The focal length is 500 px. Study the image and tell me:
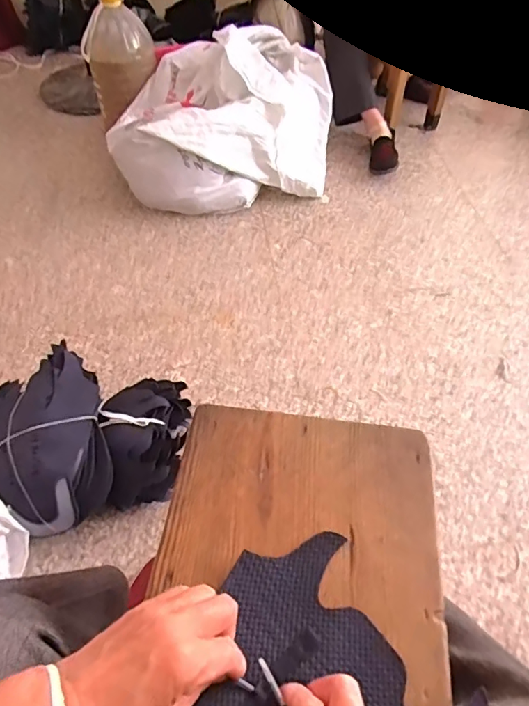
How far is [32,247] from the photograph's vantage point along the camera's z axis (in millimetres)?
1250

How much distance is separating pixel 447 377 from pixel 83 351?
2.512 ft

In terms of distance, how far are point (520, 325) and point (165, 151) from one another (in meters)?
0.929

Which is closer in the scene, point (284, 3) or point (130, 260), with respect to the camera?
point (130, 260)

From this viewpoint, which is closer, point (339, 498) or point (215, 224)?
point (339, 498)

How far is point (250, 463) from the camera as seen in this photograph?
45.9 cm

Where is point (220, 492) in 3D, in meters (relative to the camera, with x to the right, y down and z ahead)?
(-0.039, 0.124, 0.442)

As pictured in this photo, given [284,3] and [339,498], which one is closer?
[339,498]

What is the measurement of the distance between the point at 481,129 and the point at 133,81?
1.135m

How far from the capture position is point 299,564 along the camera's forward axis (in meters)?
0.402

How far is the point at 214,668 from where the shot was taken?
30.0cm

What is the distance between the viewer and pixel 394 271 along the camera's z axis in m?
1.232

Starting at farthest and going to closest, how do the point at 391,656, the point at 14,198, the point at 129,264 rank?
the point at 14,198 > the point at 129,264 > the point at 391,656

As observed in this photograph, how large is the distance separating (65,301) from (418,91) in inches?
56.34

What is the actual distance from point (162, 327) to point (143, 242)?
0.952 ft

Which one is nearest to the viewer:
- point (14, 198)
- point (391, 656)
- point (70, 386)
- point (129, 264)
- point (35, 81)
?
point (391, 656)

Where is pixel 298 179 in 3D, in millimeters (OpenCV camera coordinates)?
(92, -473, 1355)

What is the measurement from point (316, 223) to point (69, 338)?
70.2cm

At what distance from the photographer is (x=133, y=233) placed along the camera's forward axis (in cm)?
128.9

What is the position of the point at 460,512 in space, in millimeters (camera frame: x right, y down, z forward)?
(335, 273, 847)

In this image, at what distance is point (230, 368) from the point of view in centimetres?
103.8

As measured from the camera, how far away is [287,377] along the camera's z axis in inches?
40.51

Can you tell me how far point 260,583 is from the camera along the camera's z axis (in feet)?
1.286
